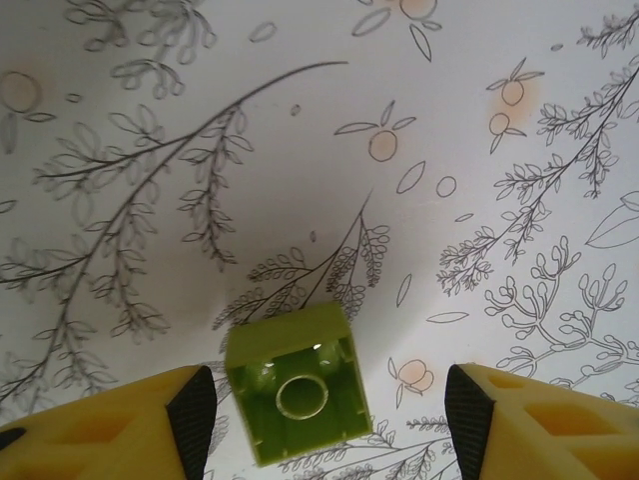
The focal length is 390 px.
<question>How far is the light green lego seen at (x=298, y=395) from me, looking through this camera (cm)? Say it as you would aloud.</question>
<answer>ten centimetres</answer>
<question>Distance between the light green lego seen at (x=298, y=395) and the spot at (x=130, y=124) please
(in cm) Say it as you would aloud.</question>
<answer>eight centimetres</answer>
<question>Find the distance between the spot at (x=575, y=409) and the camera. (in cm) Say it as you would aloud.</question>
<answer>seven centimetres</answer>
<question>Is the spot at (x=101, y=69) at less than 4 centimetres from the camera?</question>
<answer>nope</answer>
